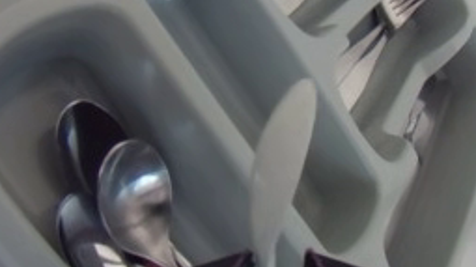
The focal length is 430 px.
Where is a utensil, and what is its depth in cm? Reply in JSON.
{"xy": [282, 150], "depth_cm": 10.6}
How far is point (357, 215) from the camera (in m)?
0.168
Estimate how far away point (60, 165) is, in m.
0.123
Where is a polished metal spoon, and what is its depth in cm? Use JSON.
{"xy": [133, 178], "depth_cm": 12.5}
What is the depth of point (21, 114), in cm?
11.8
